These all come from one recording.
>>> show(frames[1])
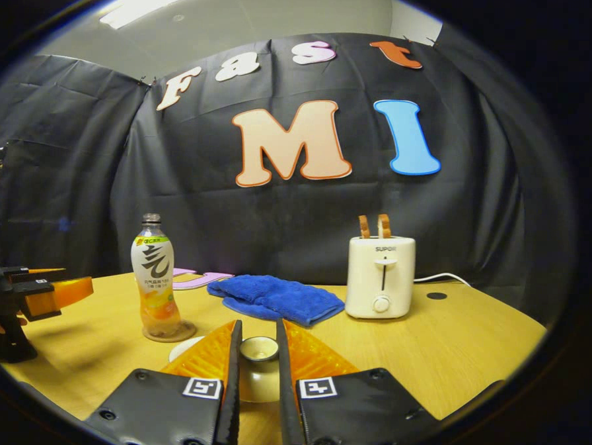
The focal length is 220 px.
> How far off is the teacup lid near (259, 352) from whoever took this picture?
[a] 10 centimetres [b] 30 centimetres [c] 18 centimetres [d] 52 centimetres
a
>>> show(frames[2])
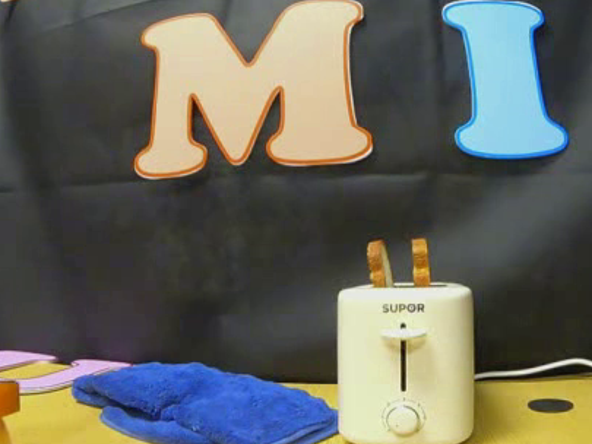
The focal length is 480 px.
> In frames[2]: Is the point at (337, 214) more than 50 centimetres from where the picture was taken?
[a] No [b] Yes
b
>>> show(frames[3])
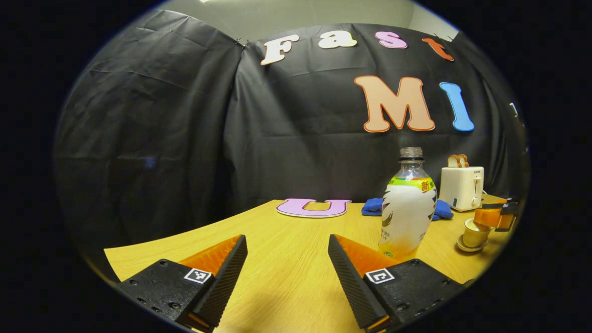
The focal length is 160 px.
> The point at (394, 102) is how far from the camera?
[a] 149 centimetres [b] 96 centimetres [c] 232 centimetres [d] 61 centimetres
d
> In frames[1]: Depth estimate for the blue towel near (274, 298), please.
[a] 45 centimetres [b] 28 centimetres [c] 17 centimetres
a
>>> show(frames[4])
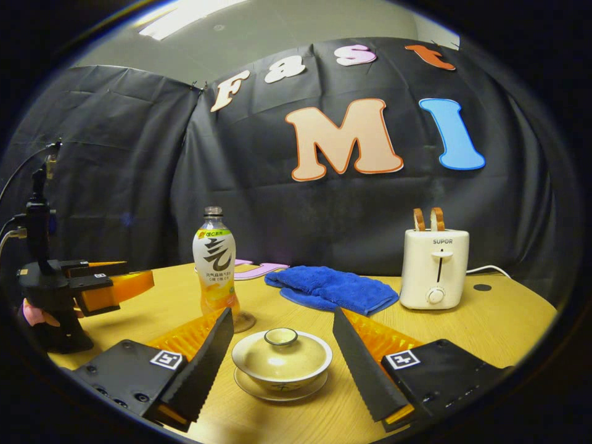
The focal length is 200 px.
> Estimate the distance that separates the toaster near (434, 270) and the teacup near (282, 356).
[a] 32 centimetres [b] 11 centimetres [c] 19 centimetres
a
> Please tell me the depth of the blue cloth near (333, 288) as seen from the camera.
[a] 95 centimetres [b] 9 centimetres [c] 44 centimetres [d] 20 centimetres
c
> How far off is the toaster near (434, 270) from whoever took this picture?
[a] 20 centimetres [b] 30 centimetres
b
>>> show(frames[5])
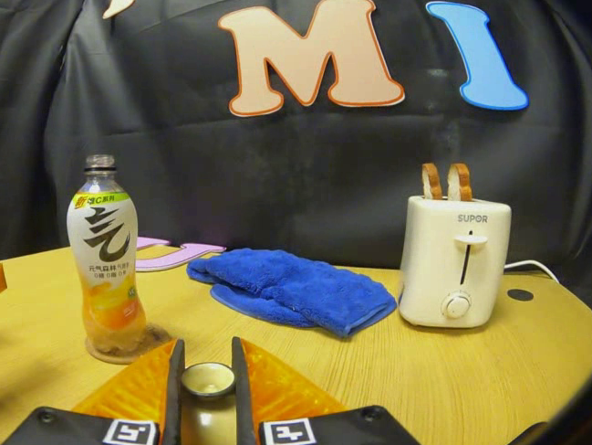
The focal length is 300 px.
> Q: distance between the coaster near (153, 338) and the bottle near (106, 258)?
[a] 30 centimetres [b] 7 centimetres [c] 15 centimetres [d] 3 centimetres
c
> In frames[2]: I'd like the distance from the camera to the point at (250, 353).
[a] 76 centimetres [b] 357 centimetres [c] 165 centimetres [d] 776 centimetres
a
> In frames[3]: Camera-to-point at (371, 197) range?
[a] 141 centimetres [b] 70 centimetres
b
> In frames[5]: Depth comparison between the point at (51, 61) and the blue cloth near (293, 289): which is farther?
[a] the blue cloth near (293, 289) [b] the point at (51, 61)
b
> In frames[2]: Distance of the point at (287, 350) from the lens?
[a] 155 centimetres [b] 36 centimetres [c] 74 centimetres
c
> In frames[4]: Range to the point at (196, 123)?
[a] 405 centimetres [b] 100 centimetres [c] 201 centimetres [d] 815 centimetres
b
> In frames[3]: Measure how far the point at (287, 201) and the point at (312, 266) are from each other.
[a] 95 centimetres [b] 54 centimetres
b
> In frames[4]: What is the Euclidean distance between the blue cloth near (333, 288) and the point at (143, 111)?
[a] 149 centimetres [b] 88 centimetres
a
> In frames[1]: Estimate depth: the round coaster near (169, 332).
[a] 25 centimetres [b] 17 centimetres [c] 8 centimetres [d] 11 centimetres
a
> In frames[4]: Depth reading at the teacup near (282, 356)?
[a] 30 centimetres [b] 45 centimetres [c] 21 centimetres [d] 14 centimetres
d
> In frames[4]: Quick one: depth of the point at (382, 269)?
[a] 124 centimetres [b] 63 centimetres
b
